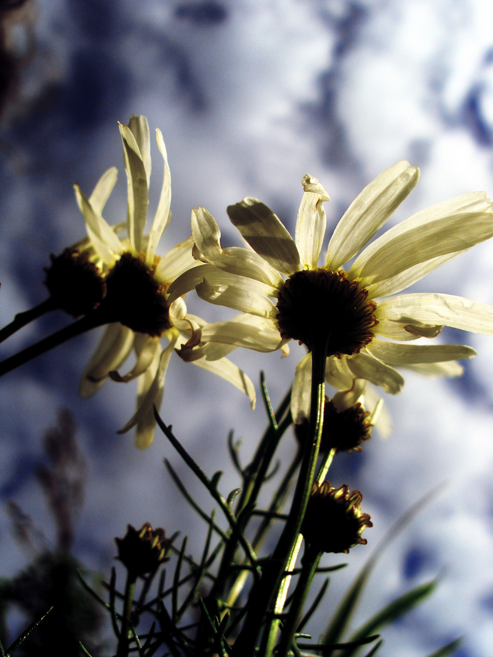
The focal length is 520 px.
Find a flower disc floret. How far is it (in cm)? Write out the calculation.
Pixel: (326, 312)
Edge pixels: (279, 292), (373, 333)
Size in pixels = sqrt((373 - 279)^2 + (333 - 292)^2) = 103 px
Physical size: about 1.2 cm
Distance = focal length * physical size / size in pixels = 520 * 1.2 / 103 = 6.1 cm
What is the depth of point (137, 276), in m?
0.076
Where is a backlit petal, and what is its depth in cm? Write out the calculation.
Pixel: (370, 212)
Edge pixels: (327, 266), (409, 165)
Size in pixels = sqrt((409 - 327)^2 + (266 - 165)^2) = 130 px
Physical size: about 1.5 cm
Distance = focal length * physical size / size in pixels = 520 * 1.5 / 130 = 6.0 cm
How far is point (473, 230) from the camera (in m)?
0.053
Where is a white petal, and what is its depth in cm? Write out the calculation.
Pixel: (162, 204)
Edge pixels: (150, 263), (160, 131)
Size in pixels = sqrt((160 - 150)^2 + (263 - 131)^2) = 132 px
Physical size: about 1.9 cm
Distance = focal length * physical size / size in pixels = 520 * 1.9 / 132 = 7.5 cm
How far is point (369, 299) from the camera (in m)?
0.064
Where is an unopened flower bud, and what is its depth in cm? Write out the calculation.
Pixel: (339, 427)
Edge pixels: (294, 432), (372, 425)
Size in pixels = sqrt((372 - 294)^2 + (432 - 425)^2) = 78 px
Physical size: about 1.0 cm
Distance = focal length * physical size / size in pixels = 520 * 1.0 / 78 = 6.7 cm
